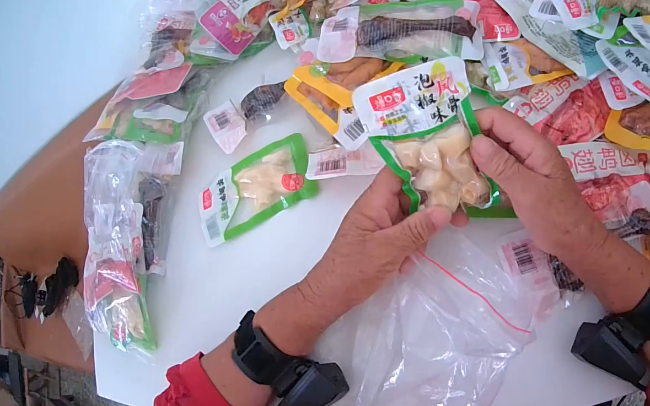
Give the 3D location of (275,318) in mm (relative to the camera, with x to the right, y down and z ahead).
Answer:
(-39, 84, 241)

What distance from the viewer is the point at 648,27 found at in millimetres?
162

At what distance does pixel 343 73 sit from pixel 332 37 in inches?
1.96

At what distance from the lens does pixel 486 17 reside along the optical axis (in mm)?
286

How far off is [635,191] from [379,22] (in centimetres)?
29.7

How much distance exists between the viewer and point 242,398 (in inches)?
9.32

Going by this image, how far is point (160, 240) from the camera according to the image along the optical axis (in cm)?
37.1

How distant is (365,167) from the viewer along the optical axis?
0.304m

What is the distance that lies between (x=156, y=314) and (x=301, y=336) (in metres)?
0.220

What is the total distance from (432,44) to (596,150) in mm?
191

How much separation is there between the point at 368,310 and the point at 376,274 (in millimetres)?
61

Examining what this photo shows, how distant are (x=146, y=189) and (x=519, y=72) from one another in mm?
429

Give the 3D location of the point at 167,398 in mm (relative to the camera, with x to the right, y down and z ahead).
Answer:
(-143, 156, 230)

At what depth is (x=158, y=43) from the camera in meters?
0.423

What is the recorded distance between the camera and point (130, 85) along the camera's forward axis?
428 mm

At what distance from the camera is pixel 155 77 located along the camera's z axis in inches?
16.47

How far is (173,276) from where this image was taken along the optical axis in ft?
1.180

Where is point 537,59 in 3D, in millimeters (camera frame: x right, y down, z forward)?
(187, -142, 250)
